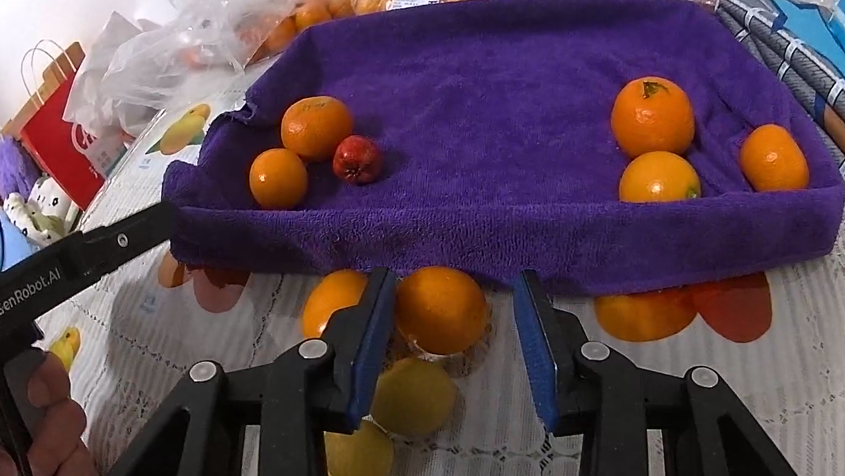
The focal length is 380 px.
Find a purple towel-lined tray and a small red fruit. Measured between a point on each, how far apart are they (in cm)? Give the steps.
Purple towel-lined tray: pixel (510, 245), depth ≈ 12.4 cm
Small red fruit: pixel (357, 159), depth ≈ 17.7 cm
Offset in the image plane ≈ 7.4 cm
Depth offset = 17.7 - 12.4 = 5.3 cm
Total distance = sqrt(offset in the image plane^2 + depth offset^2) = sqrt(7.4^2 + 5.3^2) = 9.1 cm
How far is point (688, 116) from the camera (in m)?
0.148
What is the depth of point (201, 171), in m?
0.166
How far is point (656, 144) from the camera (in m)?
0.151
